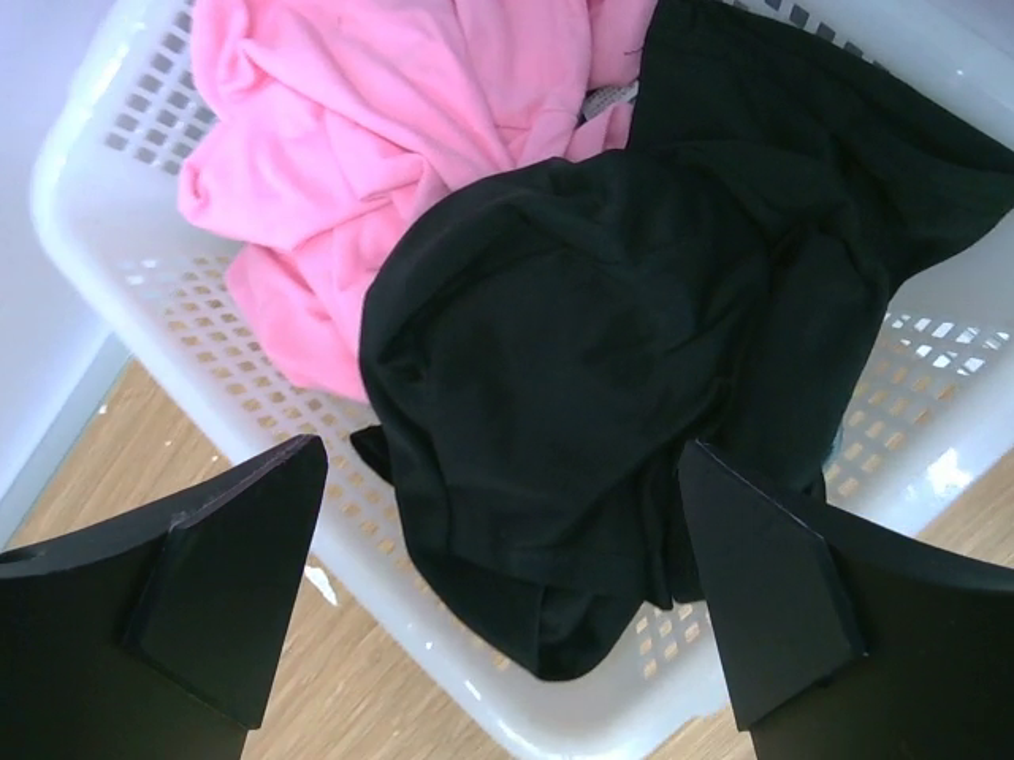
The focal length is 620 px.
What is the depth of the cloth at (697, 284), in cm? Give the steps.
Actual span ≈ 23.4 cm
Endpoints: (407, 546), (913, 91)
Span in the image = √((913 − 407)² + (546 − 91)²) = 680 px
Distance from the camera = focal length × actual span / span in the image = 620 × 23.4 / 680 = 21.3 cm
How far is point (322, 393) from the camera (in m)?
0.281
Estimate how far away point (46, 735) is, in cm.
6.7
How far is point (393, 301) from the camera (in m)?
0.212
